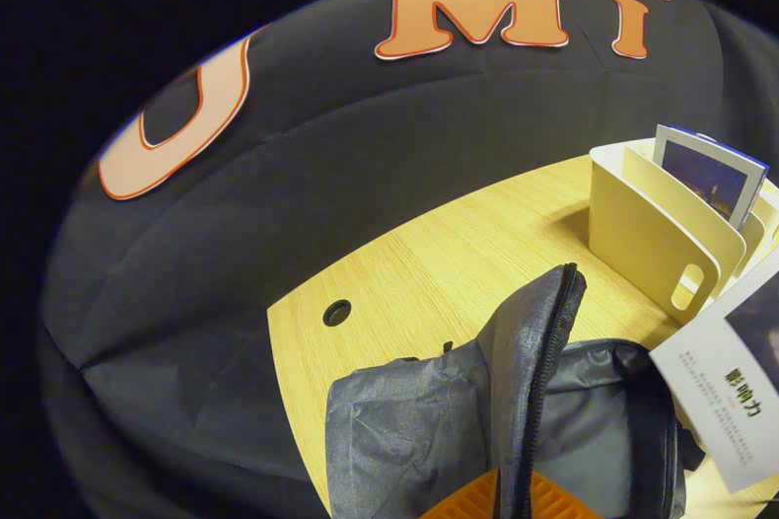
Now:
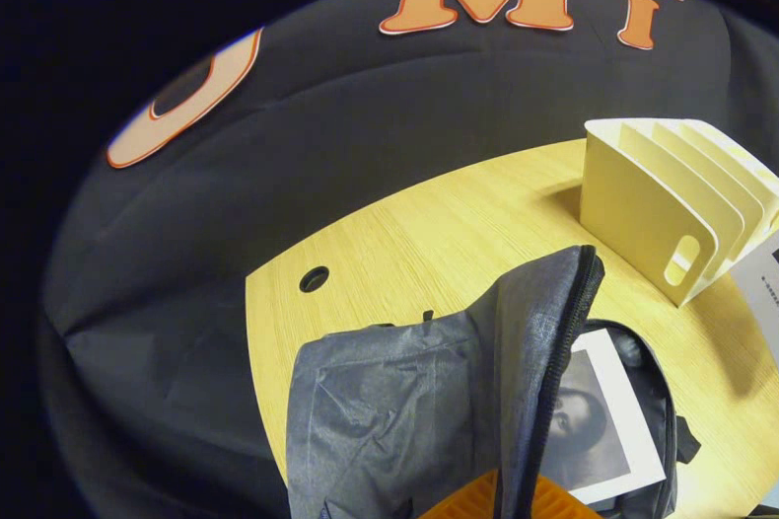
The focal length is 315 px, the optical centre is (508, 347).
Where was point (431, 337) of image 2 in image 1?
[449, 369]
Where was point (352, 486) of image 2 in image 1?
[397, 508]
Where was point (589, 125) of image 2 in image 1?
[593, 154]
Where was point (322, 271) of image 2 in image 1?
[344, 305]
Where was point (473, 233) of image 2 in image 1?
[488, 263]
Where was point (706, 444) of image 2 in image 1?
[711, 454]
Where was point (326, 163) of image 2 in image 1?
[338, 197]
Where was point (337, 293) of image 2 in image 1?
[361, 326]
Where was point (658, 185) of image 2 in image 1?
[662, 216]
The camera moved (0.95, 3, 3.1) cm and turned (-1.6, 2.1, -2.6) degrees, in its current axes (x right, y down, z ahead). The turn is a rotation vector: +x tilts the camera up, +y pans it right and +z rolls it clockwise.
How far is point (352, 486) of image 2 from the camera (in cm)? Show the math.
Match in image 1: (397, 508)
Lens distortion: too large to triangulate
Estimated depth ~ 24.0 cm
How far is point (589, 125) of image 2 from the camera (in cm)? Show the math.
Match in image 1: (593, 154)
Lens distortion: too large to triangulate
Estimated depth ~ 30.7 cm
